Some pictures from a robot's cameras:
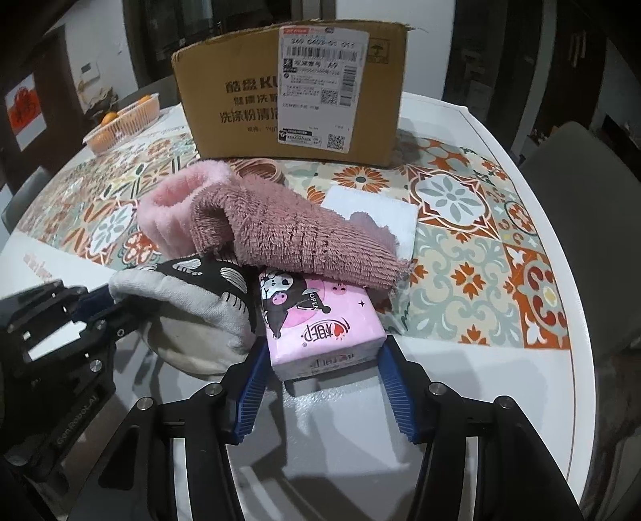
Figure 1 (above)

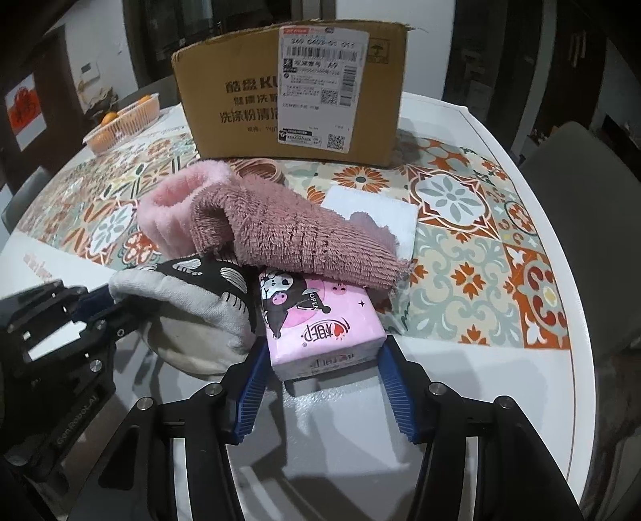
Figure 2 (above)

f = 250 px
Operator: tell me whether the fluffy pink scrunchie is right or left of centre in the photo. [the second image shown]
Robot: left
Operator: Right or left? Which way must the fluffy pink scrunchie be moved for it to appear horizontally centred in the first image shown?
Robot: right
